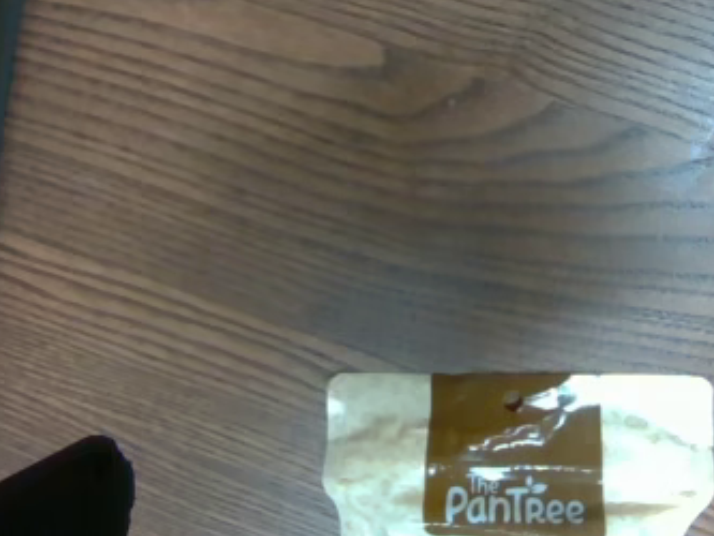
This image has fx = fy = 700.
1. I'd like the distance from the camera to the surface at [326, 410].
307 millimeters
2. Compute the depth of the surface at [206, 335] in camera coordinates.
316 millimeters
3. how far away is the surface at [326, 410] from the surface at [455, 346]
63 millimeters
